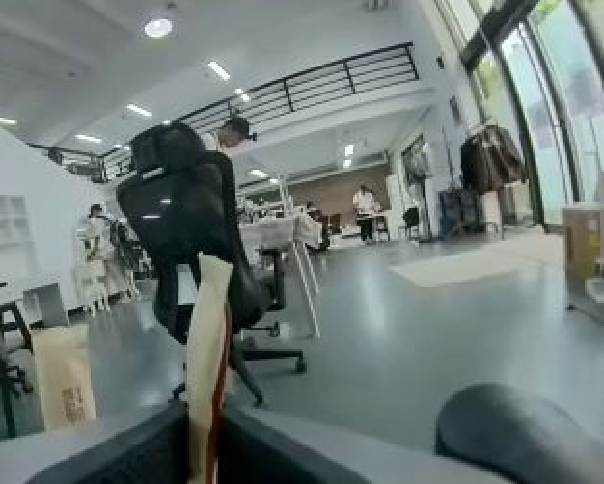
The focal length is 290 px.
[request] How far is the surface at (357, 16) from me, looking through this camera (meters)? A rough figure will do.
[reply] The camera is separated from the surface at (357, 16) by 5.15 meters.
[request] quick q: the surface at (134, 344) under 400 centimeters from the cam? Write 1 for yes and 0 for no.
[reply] 1
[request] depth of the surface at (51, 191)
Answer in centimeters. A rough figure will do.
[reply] From the lens, the surface at (51, 191) is about 327 centimeters away.
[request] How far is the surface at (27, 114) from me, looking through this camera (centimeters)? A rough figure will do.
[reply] The surface at (27, 114) has a depth from the camera of 532 centimeters.
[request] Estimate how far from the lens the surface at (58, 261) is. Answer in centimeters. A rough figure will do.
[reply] In camera coordinates, the surface at (58, 261) has a depth of 319 centimeters.
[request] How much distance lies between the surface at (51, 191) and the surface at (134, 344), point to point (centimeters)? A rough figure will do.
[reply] The estimated distance from the surface at (134, 344) to the surface at (51, 191) is 320 centimeters.
